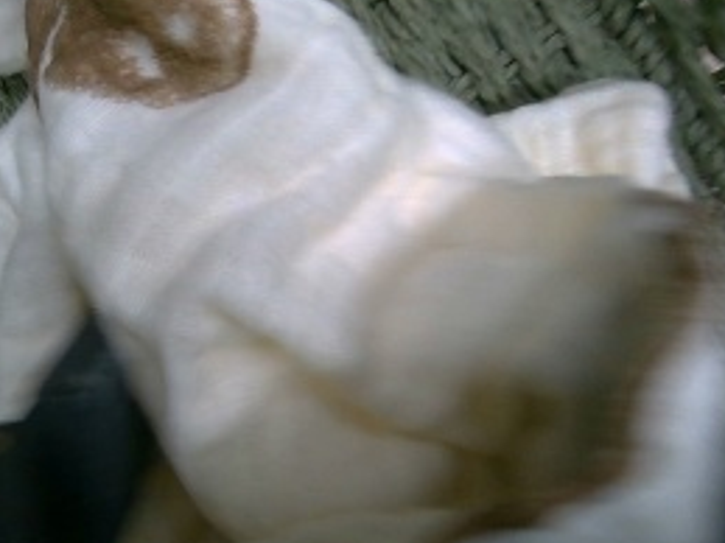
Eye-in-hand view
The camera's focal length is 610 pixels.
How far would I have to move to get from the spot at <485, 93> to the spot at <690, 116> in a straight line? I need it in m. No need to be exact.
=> That's roughly 0.04 metres.
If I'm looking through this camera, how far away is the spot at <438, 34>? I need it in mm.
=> The spot at <438, 34> sits about 127 millimetres away.
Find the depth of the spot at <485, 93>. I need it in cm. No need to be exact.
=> Around 13 centimetres.
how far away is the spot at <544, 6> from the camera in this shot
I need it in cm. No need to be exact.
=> 13 centimetres from the camera.
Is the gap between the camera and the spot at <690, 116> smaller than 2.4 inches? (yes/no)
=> No.
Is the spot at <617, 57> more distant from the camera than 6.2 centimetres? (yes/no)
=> Yes.
